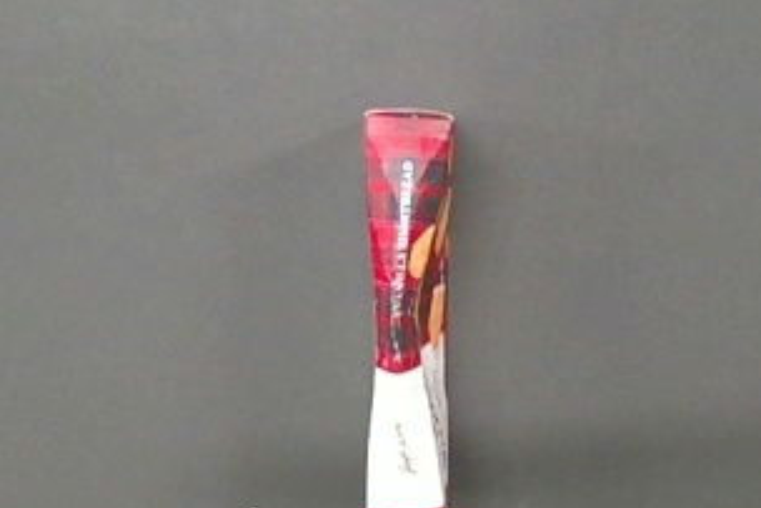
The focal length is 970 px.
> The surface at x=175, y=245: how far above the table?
Roughly 0.0 cm.
